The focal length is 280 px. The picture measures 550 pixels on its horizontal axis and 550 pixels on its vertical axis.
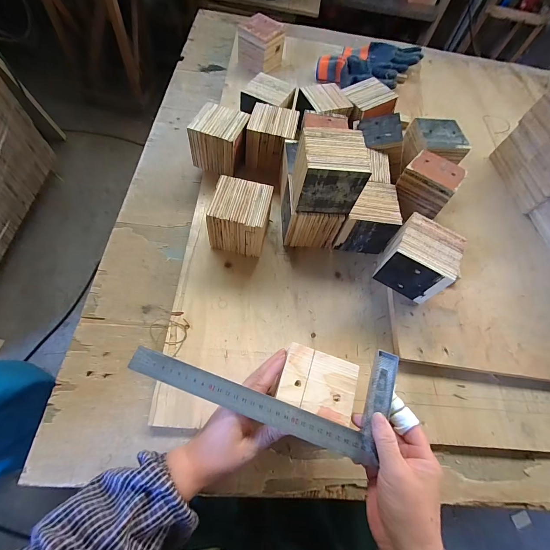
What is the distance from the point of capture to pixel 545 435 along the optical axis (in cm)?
44.0

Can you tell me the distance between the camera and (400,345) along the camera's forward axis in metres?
0.448

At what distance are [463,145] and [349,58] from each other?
0.472m

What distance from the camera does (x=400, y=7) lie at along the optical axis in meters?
1.932

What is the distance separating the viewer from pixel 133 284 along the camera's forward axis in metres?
0.483

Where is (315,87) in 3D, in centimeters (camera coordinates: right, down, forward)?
(9.1, -42.8, 65.2)

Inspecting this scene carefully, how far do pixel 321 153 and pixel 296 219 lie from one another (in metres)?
0.109

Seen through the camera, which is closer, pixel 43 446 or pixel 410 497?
pixel 410 497

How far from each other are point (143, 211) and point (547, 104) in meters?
0.858

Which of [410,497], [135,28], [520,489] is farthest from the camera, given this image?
[135,28]

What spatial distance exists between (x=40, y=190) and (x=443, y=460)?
1.590m

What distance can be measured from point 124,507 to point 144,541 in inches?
1.43

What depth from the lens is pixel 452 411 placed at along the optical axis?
42.9 cm

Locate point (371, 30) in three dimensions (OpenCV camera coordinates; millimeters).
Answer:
(643, -1634, 1925)

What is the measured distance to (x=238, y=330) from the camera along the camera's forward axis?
0.450 metres

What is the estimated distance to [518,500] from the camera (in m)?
0.404

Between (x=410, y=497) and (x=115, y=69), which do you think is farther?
(x=115, y=69)

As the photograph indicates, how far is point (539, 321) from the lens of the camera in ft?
1.661

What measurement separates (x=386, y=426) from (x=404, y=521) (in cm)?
7.8

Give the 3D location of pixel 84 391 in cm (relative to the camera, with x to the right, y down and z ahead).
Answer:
(-27.5, 16.7, 40.1)

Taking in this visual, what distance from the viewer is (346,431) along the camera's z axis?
0.320 metres

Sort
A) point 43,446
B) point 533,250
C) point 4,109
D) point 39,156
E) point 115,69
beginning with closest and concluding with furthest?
point 43,446 → point 533,250 → point 4,109 → point 39,156 → point 115,69

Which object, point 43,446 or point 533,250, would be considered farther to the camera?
point 533,250
